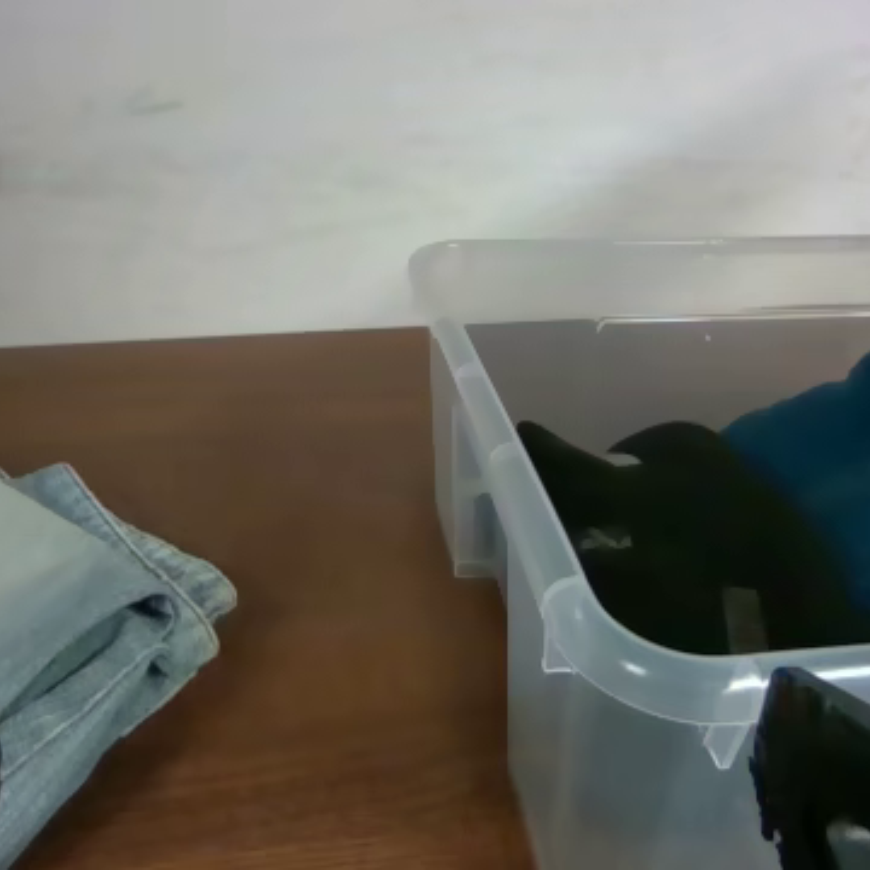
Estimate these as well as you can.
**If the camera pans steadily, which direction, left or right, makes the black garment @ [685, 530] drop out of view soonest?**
left

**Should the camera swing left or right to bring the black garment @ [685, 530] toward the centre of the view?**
right

